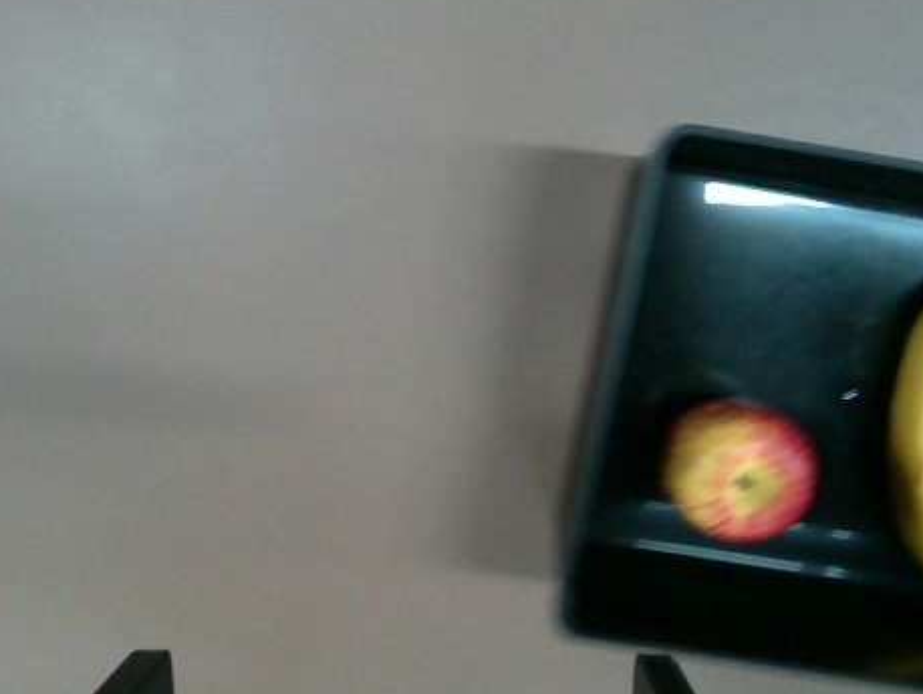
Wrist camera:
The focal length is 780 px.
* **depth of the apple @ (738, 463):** 38.8 centimetres.
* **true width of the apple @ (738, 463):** 7.6 centimetres.
